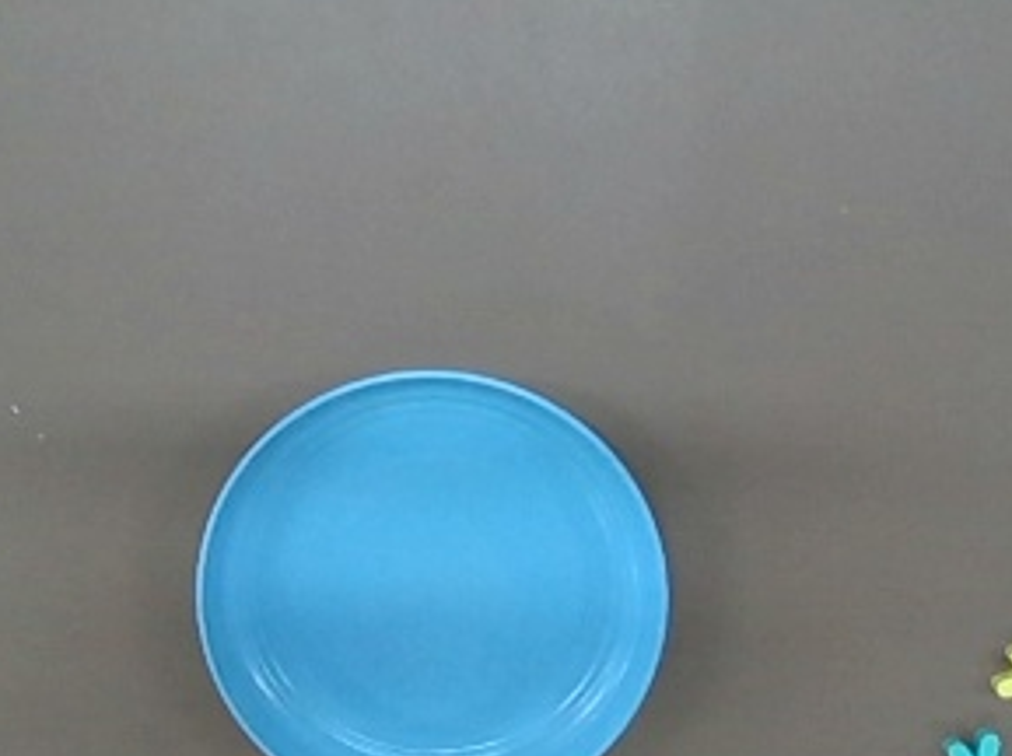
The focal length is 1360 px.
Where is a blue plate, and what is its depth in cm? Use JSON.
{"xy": [432, 589], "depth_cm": 58.7}
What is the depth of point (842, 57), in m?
0.552
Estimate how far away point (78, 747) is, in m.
0.608
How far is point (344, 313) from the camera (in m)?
0.572
